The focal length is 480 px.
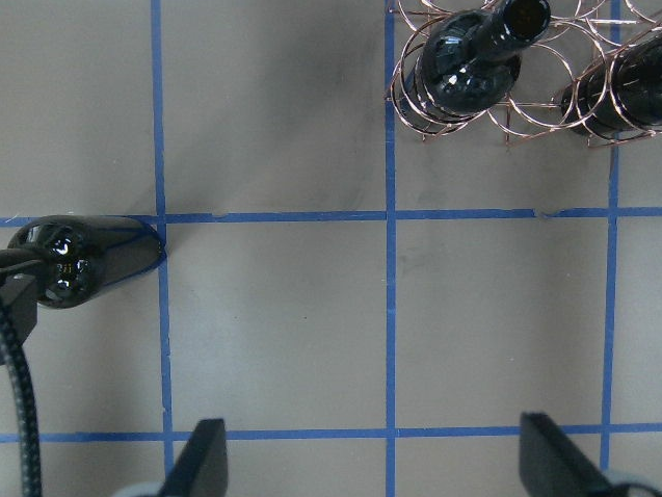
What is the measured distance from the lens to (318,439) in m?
0.531

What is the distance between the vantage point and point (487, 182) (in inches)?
19.94

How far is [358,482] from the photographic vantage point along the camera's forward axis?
1.754ft

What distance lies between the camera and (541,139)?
0.502m

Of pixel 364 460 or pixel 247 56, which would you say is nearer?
pixel 247 56

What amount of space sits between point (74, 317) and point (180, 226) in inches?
6.03

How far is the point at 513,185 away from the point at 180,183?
0.353 metres

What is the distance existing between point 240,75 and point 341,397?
36.1 cm

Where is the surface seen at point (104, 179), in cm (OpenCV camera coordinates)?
(-23.9, -7.3, 51.0)

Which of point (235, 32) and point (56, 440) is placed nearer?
point (235, 32)

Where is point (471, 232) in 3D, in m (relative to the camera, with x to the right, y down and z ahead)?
(0.150, -0.017, 0.511)

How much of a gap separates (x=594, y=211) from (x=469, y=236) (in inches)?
5.39

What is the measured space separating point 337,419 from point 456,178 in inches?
11.50

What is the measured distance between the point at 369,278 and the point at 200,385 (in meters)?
0.219

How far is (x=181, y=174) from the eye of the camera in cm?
50.9

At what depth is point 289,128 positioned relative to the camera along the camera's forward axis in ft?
1.653

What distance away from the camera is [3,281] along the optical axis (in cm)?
28.8

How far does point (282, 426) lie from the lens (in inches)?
20.89

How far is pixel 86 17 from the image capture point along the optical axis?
0.497 metres

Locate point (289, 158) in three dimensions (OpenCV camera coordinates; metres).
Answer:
(-0.044, -0.095, 0.507)
